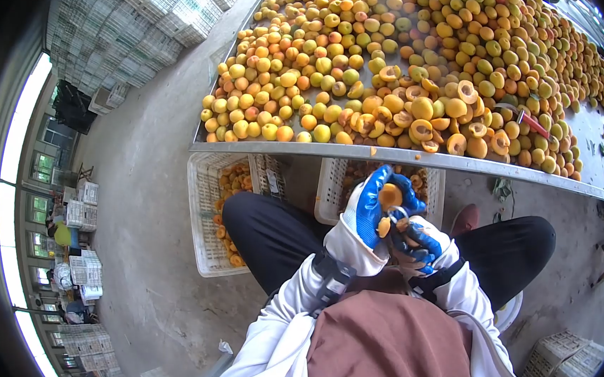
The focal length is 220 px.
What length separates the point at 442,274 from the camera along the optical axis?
1.007 ft

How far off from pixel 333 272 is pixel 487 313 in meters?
0.310

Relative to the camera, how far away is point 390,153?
39.6 cm

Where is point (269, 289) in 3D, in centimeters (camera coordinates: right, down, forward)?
(-7.8, 23.0, 45.8)

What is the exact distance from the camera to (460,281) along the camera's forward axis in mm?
280

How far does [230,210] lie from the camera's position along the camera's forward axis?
0.462 metres

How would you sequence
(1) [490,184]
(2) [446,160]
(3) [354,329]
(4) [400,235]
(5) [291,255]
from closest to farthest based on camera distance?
(3) [354,329] < (4) [400,235] < (2) [446,160] < (5) [291,255] < (1) [490,184]

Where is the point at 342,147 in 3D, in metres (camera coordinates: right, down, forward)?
(0.082, -0.085, 0.434)

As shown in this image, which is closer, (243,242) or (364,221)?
(364,221)

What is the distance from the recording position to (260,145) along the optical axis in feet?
1.731

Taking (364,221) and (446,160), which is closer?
(364,221)

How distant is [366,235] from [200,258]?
709mm

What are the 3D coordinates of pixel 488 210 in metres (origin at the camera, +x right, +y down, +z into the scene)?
(0.727, 0.086, 0.617)

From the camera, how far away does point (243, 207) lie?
1.498 feet

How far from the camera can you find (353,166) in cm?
86.3

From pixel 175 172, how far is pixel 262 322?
1330mm

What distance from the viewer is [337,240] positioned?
1.033 ft

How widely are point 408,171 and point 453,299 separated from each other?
53.6 centimetres

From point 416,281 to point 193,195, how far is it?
848 millimetres

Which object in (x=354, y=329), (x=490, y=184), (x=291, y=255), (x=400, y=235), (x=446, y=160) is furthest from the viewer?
(x=490, y=184)

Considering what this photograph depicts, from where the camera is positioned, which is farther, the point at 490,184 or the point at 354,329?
the point at 490,184

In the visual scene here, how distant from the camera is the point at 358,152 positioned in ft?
1.376

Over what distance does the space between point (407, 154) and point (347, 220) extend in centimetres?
18.9
